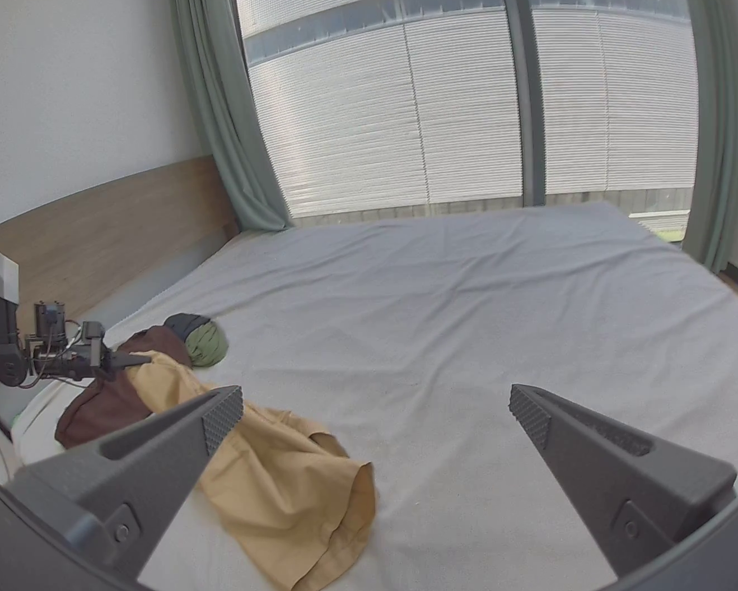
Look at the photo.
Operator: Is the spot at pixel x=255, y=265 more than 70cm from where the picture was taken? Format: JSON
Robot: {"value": true}
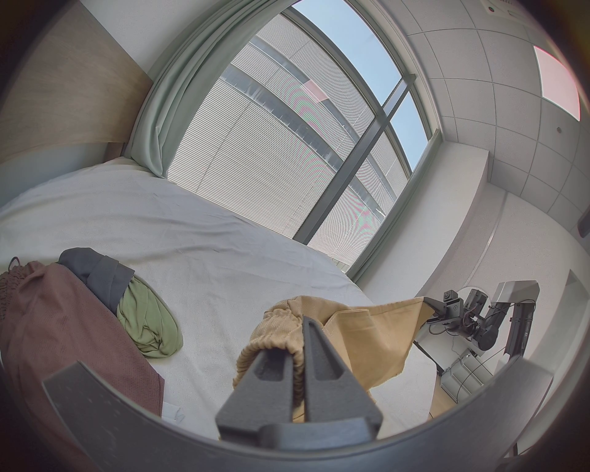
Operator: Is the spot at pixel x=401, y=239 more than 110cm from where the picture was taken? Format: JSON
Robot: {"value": true}
